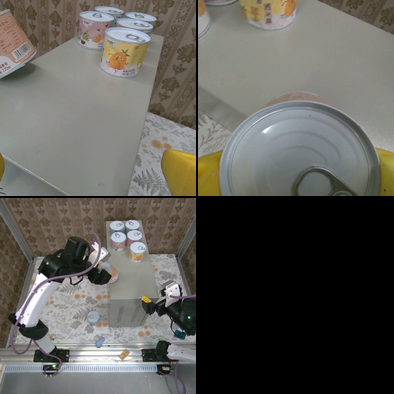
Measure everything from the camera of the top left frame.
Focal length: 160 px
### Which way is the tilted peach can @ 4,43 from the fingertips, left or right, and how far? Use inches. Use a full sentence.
To line the gripper up with the tilted peach can @ 4,43, it needs to move 3.7 in left.

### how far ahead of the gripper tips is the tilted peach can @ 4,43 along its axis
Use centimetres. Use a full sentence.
For the fingertips to be even with the tilted peach can @ 4,43, the arm must advance 13.5 cm.

